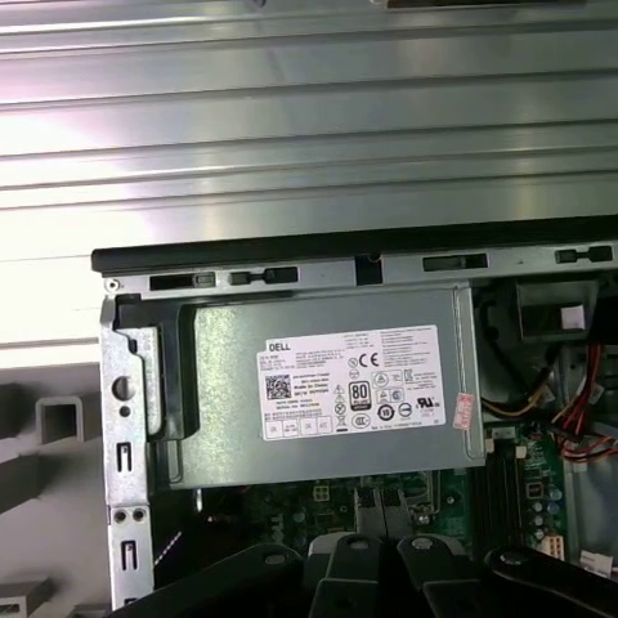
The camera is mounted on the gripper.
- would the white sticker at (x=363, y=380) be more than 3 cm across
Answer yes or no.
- yes
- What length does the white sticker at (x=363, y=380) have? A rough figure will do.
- 8 cm
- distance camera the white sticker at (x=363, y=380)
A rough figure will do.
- 22 cm
